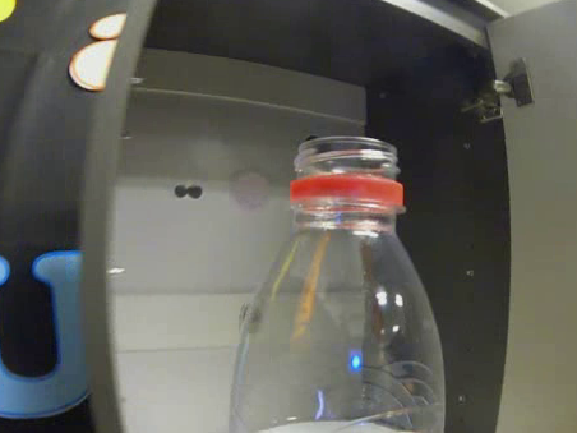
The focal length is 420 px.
- Farther one, pixel [253, 250] or pixel [109, 365]?
= pixel [253, 250]
- Where along the depth axis is pixel [65, 217], counting from the camera (millimetres)? Leave out the unit.
= 596
- I need the actual distance from pixel [58, 401] to pixel [111, 226], not the on-screen one. Use millimetres. Leave out the unit.
= 529
- Looking at this photo, what's the depth of pixel [58, 401] (millimetres)? Leave out the unit.
= 516
- distance from camera to pixel [111, 226] (millimetres)? Leave out the unit.
= 200
- Report the depth value at pixel [550, 261]. Use millimetres. Leave out the unit.
= 315
- How far does the camera sit from pixel [420, 155] (millimetres)? Leave out the unit.
= 517
- what is distance between pixel [65, 217] and pixel [109, 365]
Use millimetres. Leave out the unit.
= 500
